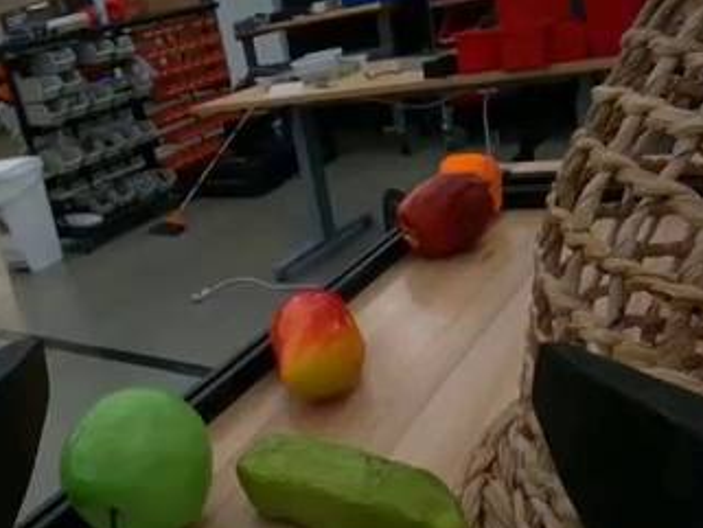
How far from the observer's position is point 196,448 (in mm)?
375

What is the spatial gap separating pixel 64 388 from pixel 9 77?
222.2cm

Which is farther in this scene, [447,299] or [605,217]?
[447,299]

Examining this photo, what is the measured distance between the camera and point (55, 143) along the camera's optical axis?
388.5cm

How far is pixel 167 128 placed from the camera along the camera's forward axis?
4.384 meters

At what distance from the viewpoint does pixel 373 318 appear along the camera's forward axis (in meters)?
0.609

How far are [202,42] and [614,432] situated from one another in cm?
498.6

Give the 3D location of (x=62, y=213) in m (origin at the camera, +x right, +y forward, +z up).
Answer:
(-1.700, 3.968, 0.296)

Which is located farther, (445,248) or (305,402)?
(445,248)

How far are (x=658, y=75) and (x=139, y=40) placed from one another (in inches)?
178.85

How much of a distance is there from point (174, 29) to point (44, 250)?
179.5cm

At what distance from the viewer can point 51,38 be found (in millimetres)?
3833

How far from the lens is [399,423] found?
45.7cm

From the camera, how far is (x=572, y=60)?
7.580 ft

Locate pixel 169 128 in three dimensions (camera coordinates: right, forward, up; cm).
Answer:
(-116.0, 438.7, 86.4)

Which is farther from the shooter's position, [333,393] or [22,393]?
[333,393]

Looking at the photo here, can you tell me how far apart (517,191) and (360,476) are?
1.766 ft

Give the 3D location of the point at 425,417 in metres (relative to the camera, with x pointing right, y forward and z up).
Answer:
(0.044, 0.457, -0.096)

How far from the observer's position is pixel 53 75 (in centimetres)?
383.3

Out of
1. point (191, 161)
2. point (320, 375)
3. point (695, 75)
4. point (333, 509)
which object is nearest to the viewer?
point (695, 75)

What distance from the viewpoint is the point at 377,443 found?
1.450 feet

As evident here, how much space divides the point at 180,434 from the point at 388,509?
0.377 ft

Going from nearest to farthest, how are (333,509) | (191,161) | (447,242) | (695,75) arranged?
(695,75), (333,509), (447,242), (191,161)
